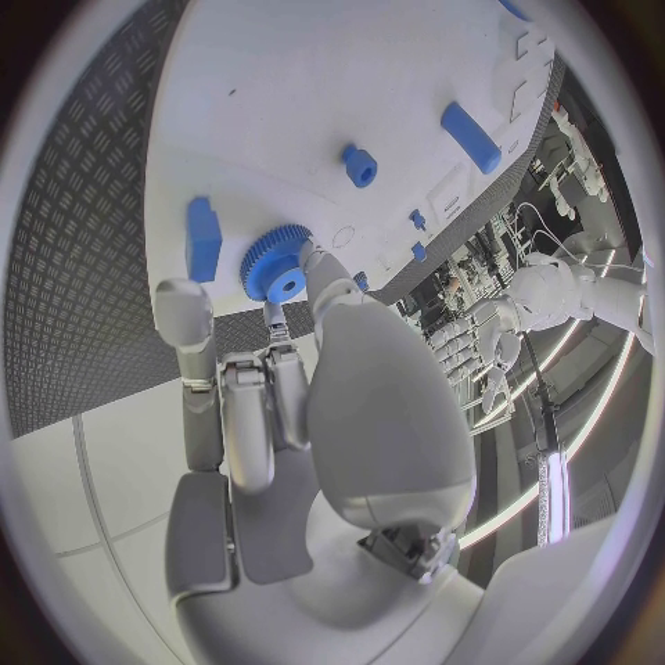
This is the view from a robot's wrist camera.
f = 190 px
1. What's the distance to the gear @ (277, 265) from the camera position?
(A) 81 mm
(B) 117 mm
(B)
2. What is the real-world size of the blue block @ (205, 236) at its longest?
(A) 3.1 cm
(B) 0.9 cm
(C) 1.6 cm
(A)
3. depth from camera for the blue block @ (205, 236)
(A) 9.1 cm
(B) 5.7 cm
(B)
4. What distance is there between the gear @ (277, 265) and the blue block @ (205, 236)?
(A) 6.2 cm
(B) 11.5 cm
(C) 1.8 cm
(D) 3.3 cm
(A)
